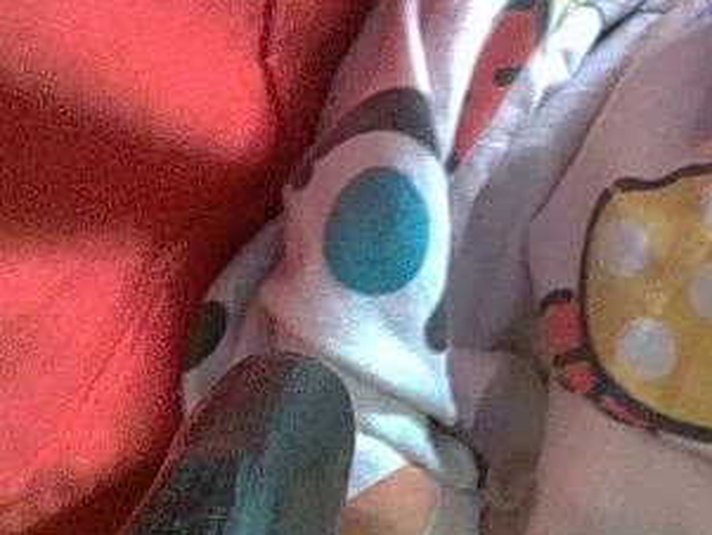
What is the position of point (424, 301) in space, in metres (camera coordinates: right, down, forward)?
(0.015, 0.008, 0.212)

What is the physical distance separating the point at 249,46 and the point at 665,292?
105 mm

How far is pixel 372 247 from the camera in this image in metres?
0.21

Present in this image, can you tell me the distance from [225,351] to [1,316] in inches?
2.40

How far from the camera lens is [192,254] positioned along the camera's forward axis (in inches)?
8.94

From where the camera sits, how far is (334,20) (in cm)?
22.9

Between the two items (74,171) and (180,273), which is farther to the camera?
(180,273)

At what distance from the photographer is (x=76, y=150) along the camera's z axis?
6.84 inches

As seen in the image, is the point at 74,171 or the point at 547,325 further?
the point at 547,325

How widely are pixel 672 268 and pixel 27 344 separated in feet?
0.45

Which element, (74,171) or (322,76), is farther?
(322,76)

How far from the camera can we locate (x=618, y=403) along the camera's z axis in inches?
8.35

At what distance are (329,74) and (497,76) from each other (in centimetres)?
4.0

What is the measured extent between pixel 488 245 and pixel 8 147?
0.368 ft

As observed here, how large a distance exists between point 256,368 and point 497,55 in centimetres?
14.9

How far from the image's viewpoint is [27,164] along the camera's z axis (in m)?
0.17

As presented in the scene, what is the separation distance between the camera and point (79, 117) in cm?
16.8

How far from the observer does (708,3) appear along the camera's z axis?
22.8cm

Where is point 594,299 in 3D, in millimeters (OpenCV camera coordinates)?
(56, 7, 219)

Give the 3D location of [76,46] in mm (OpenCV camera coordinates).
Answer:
(-43, -34, 158)

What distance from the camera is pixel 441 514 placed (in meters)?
0.23
